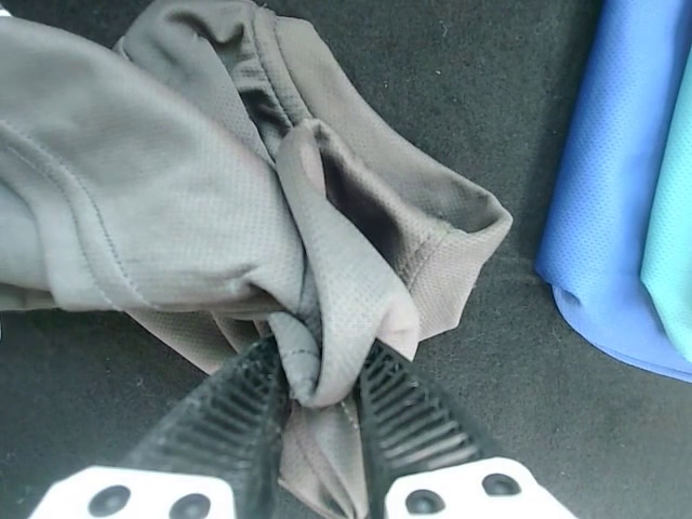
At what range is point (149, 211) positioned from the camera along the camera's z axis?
0.127 m

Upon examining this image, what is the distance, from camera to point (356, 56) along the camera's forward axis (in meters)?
0.184

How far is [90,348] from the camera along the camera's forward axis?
201 mm

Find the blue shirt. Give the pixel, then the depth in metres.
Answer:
(606, 174), 0.174 metres

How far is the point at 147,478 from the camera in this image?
7.7 cm

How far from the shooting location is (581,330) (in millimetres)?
191

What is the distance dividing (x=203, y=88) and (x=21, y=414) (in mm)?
161

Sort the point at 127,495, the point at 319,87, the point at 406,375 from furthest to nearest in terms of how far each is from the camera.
the point at 319,87 > the point at 406,375 > the point at 127,495

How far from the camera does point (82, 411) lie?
8.09 inches

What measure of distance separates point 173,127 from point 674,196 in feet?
0.539

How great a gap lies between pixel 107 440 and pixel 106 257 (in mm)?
121

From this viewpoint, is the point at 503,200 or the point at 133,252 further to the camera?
the point at 503,200

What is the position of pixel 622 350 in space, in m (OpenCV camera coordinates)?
(0.110, 0.039, 0.193)

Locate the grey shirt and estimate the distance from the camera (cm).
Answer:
(163, 207), 12.7 cm

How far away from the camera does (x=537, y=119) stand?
18.7 centimetres

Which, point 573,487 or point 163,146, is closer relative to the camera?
point 163,146

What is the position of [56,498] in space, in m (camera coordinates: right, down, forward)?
(-0.043, 0.037, 0.074)

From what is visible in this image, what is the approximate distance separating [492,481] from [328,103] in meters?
0.123

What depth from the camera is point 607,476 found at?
0.208m
